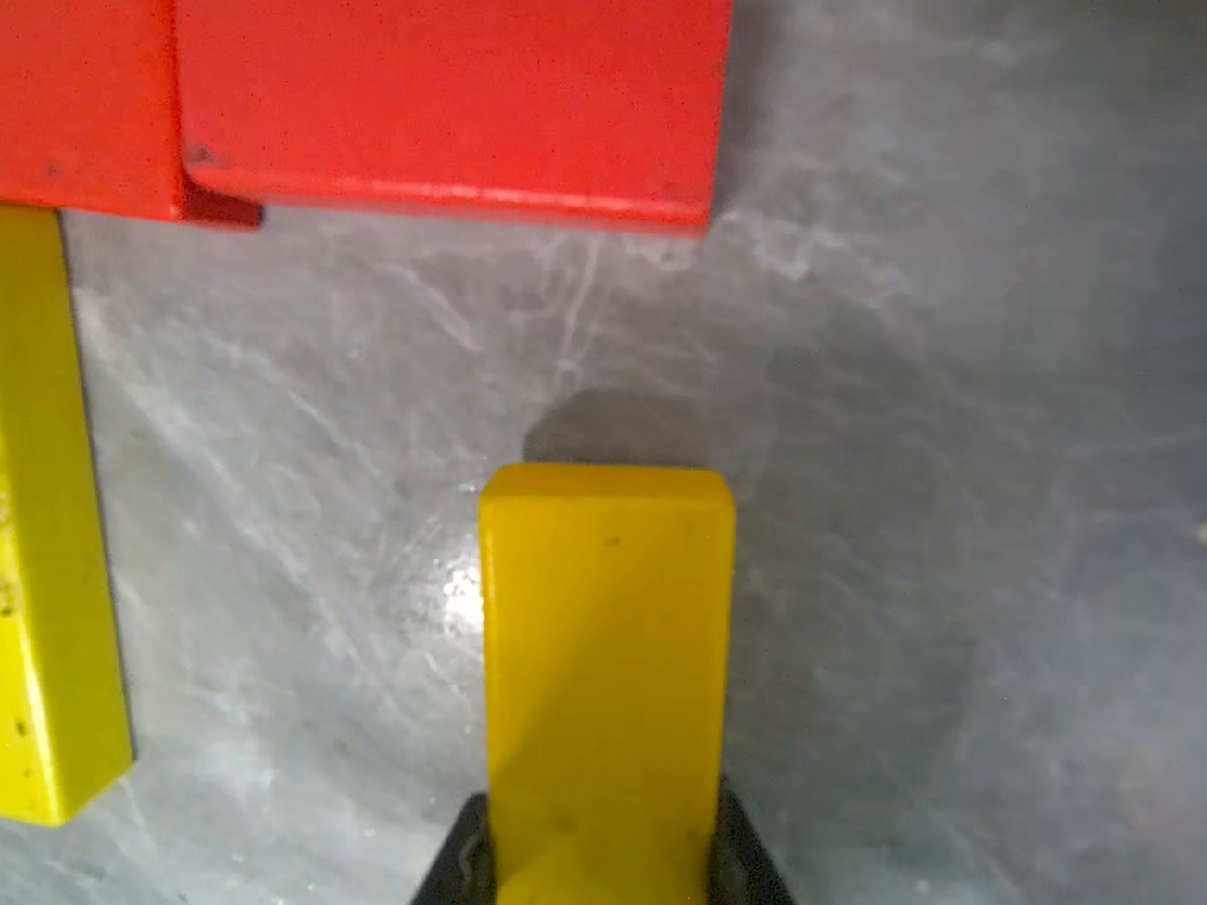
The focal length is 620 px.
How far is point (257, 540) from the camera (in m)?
0.098
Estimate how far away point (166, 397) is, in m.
0.095
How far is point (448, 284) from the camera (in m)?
0.084
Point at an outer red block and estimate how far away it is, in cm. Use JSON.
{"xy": [446, 70], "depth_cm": 6.5}
